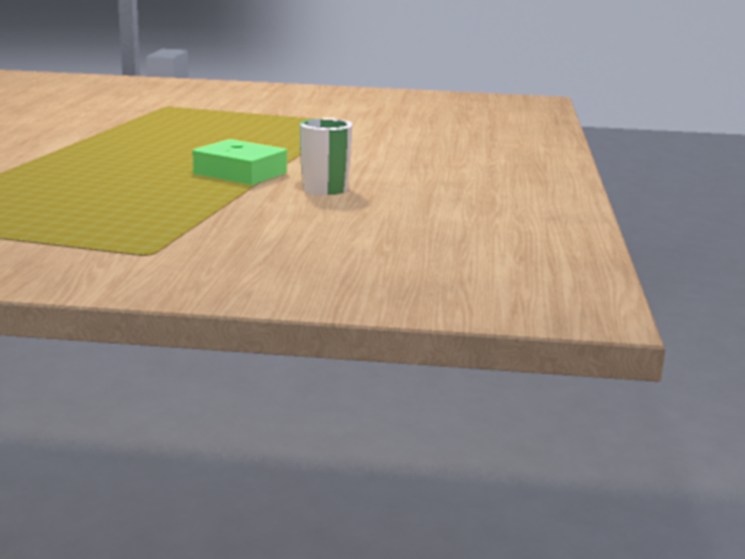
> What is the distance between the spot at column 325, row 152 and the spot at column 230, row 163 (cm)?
11 cm.
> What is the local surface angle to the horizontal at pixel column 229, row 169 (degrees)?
90°.
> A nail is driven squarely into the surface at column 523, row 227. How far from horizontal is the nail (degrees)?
90°.
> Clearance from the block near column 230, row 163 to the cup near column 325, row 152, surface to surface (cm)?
4 cm.
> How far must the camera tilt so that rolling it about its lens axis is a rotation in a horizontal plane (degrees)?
70°.
